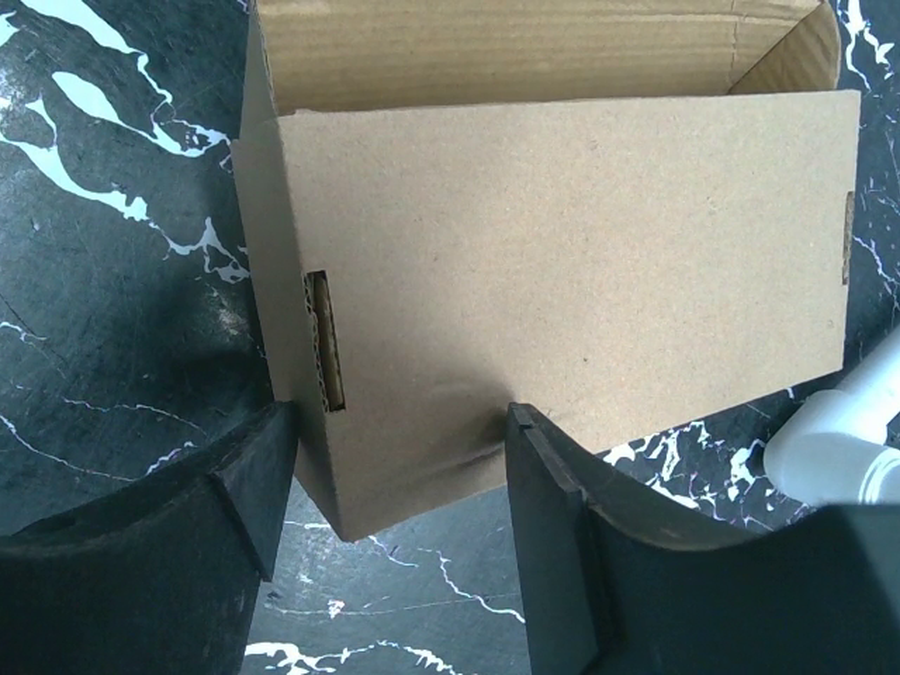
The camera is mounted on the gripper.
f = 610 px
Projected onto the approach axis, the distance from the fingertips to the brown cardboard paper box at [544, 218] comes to 3.2 centimeters.
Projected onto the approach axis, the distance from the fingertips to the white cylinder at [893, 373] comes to 7.9 centimeters.
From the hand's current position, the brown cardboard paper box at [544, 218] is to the right.
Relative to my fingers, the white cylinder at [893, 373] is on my right.
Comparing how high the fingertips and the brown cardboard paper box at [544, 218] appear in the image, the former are lower.
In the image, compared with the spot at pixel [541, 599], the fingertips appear higher.
